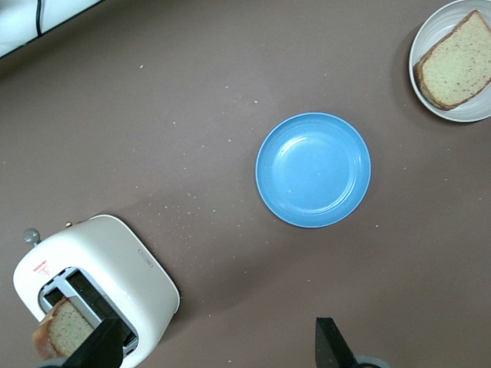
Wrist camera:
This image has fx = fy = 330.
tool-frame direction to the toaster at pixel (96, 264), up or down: Down.
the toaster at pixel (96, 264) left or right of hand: Left.
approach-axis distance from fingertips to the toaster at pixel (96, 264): 0.284 m.
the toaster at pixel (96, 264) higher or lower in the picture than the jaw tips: Higher.
